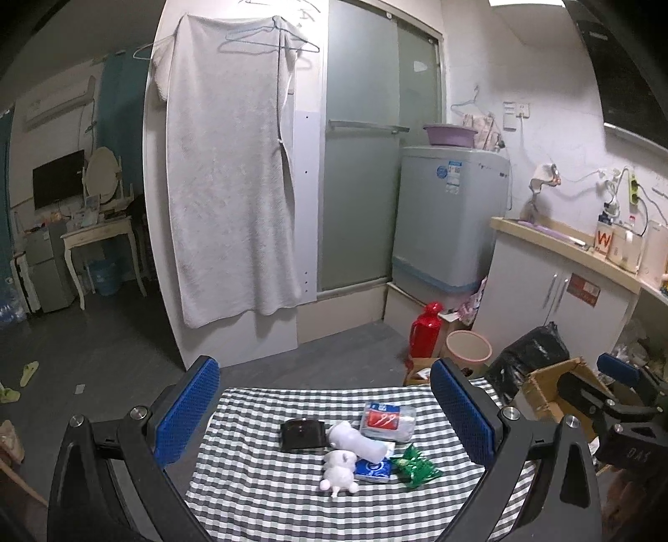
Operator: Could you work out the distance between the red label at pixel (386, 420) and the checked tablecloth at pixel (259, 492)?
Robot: ~9.0 in.
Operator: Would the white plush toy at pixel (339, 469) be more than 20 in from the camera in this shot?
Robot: No.
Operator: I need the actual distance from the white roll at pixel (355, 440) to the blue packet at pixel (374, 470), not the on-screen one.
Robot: ~2.3 in.
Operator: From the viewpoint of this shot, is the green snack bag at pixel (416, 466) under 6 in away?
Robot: No.
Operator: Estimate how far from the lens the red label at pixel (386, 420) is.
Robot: ~14.1 in.
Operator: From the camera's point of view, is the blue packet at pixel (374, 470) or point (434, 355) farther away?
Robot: Point (434, 355).
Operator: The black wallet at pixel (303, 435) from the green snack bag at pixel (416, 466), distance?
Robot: ~7.3 in.
